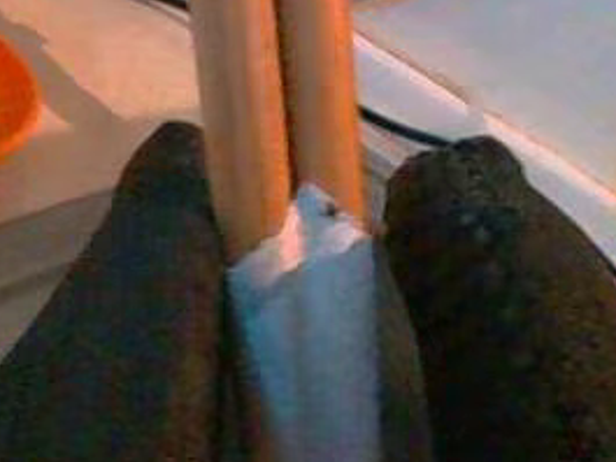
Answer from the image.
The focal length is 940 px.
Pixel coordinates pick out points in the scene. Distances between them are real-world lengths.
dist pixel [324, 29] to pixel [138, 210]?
roughly 24 millimetres

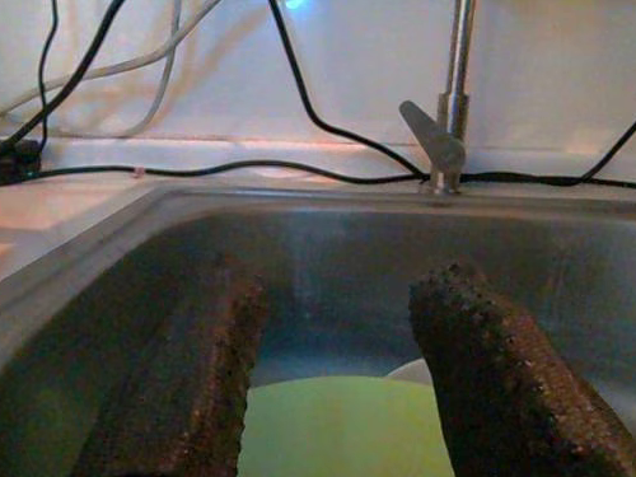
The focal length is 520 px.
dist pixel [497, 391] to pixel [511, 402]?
roughly 3 millimetres

